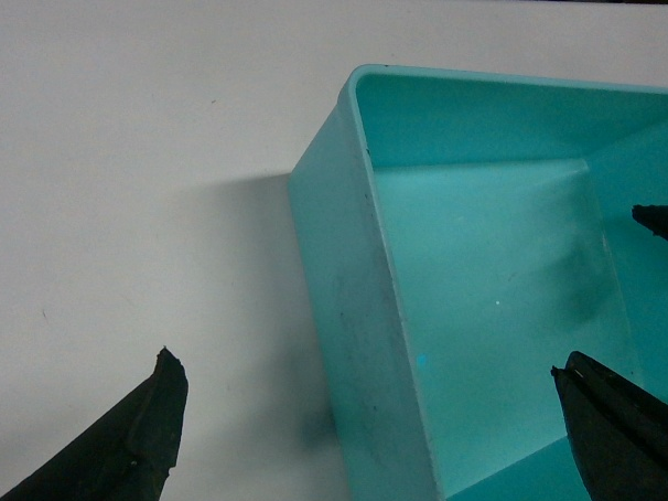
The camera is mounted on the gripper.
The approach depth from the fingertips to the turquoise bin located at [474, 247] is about 0.22 metres.
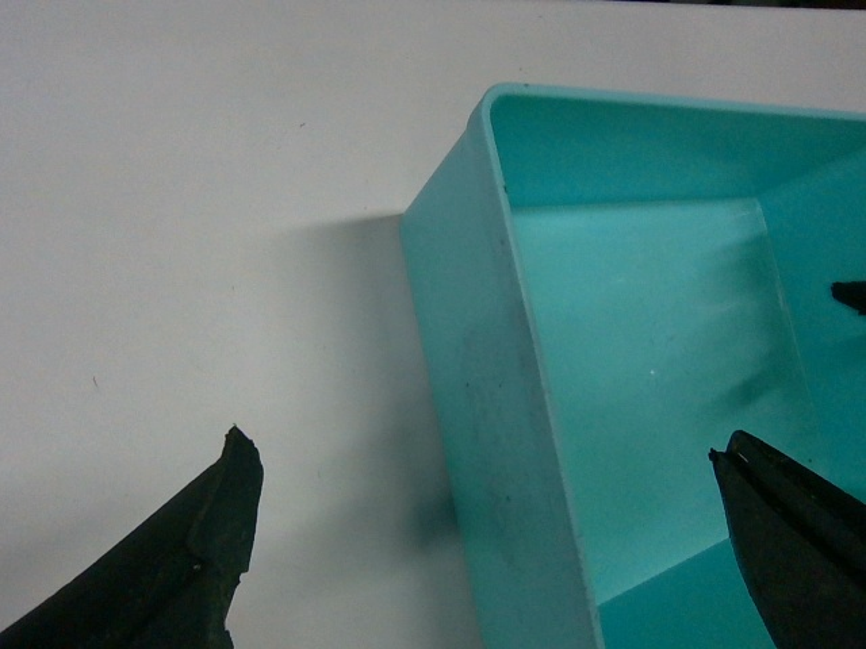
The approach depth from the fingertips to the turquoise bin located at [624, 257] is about 0.24 metres.
